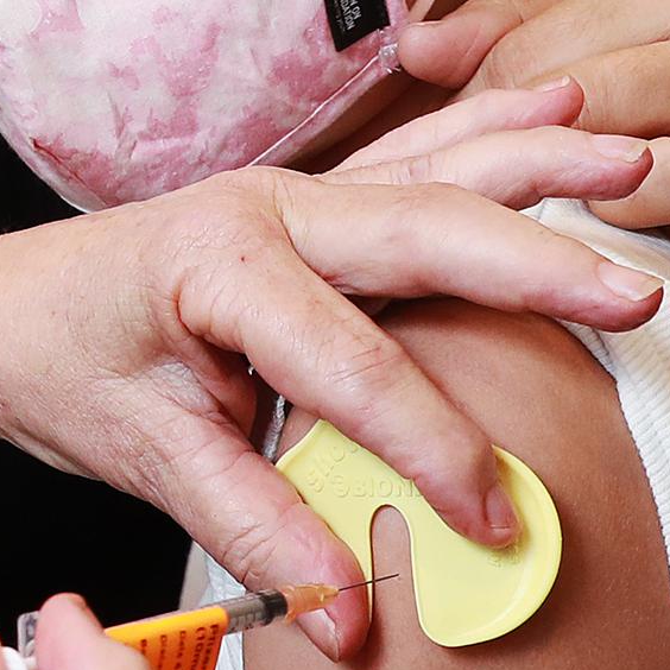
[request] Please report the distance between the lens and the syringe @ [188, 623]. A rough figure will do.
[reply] It's 41 cm away.
